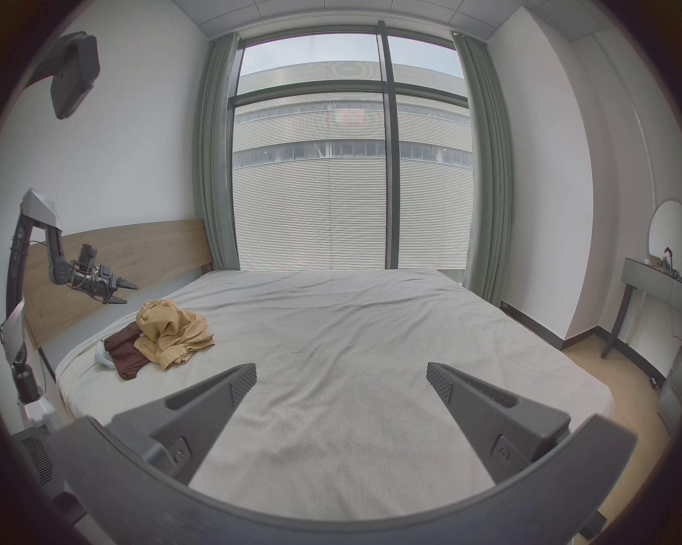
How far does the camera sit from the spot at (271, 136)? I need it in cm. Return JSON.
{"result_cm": 133.1}
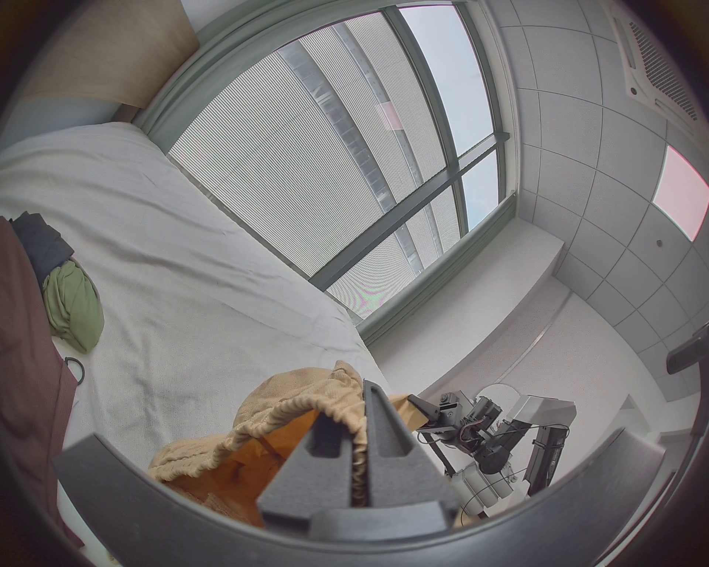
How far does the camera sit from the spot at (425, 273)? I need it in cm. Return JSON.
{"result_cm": 193.9}
